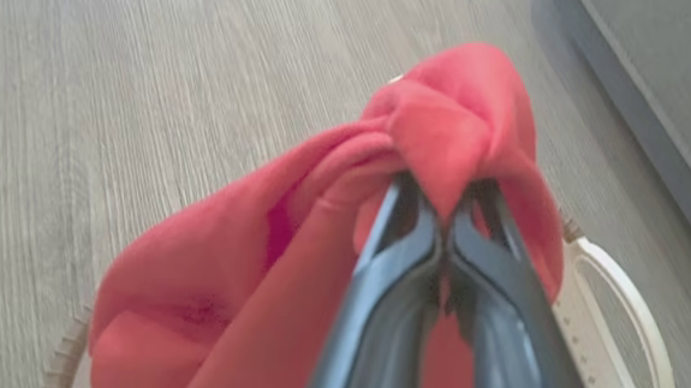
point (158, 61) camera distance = 55.2 centimetres
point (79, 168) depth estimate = 50.9 centimetres
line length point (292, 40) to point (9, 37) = 23.9 centimetres
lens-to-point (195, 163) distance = 51.5 centimetres
